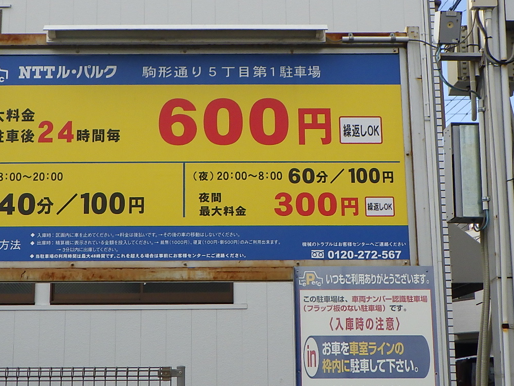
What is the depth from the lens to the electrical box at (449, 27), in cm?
397.7
